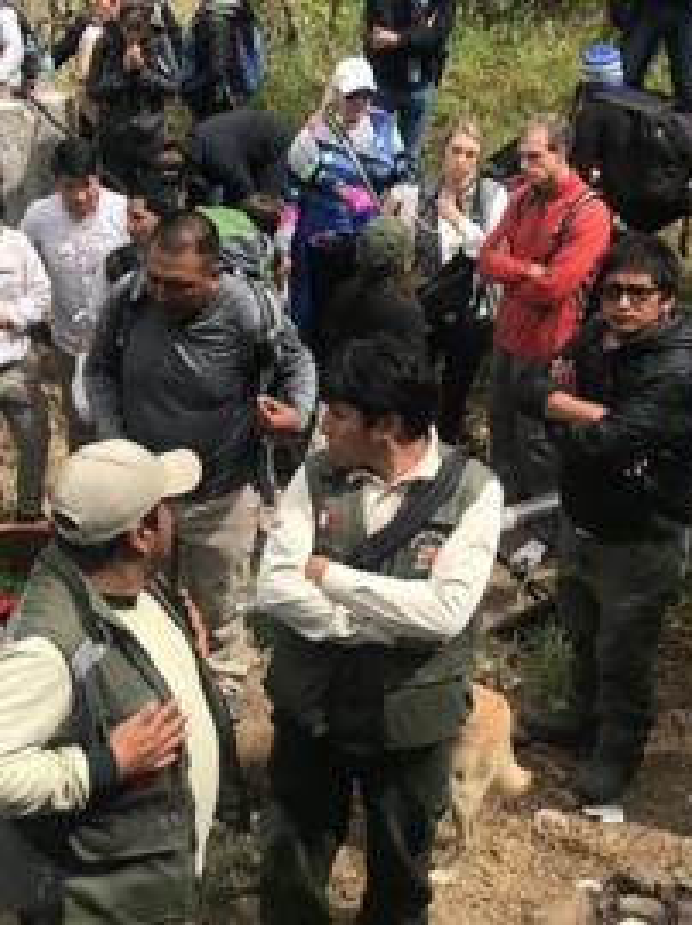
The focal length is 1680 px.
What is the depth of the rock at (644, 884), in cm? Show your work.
Opposite edges: (608, 879), (673, 885)
Physical span ≈ 17.8 cm
Span in pixels = √((673 − 608)² + (885 − 879)²) = 65 px
Distance from the camera = focal length × physical span ÷ span in pixels = 1680 × 17.8 ÷ 65 = 460.1 cm
